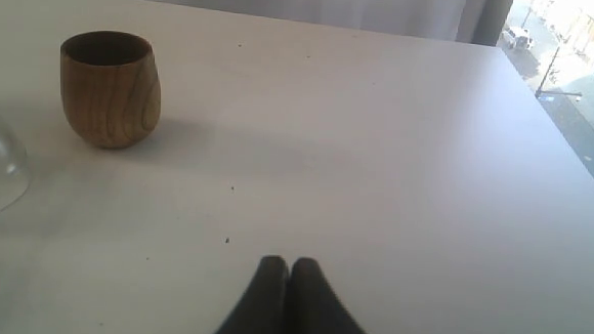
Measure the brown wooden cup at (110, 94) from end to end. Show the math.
Physical span ≈ 9.6 cm
Endpoints: (110, 31), (110, 149)
Span in pixels = 149 − 31 = 118 px
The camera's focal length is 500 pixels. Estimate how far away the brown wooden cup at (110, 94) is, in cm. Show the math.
Distance = focal length × physical span ÷ span in pixels = 500 × 9.6 ÷ 118 = 40.7 cm
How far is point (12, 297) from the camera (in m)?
0.298
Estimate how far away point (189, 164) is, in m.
0.421
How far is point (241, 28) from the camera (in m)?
0.680
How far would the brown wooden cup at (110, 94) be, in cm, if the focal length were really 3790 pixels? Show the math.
Distance = focal length × physical span ÷ span in pixels = 3790 × 9.6 ÷ 118 = 308.3 cm
